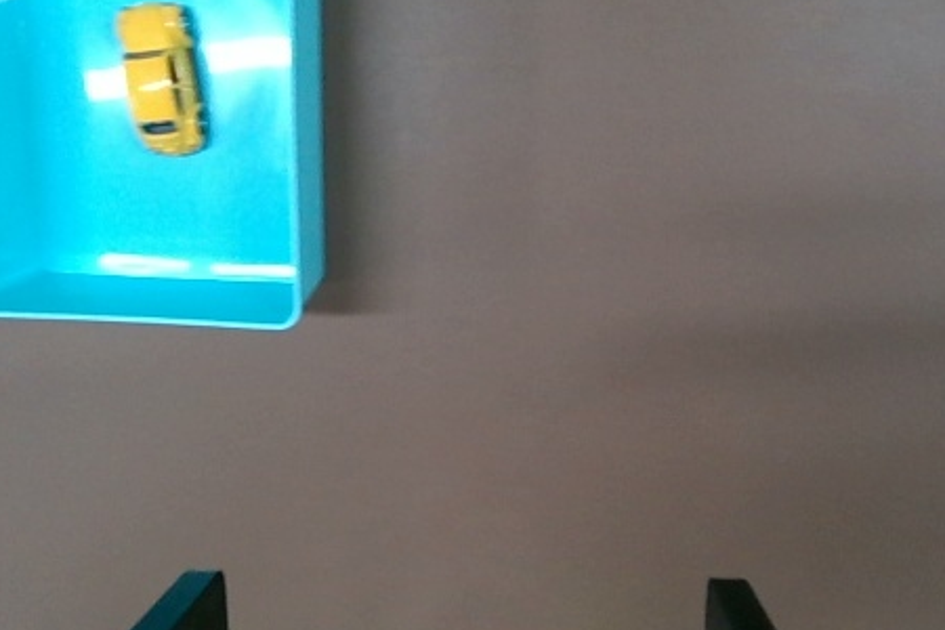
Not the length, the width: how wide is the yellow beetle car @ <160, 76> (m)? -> I'd say 0.046 meters.
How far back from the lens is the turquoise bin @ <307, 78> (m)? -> The turquoise bin @ <307, 78> sits about 0.547 meters away.
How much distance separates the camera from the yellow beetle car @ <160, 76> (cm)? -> The depth is 56.6 centimeters.
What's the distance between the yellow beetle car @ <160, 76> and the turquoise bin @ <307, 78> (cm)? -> It comes to 11.0 centimeters.
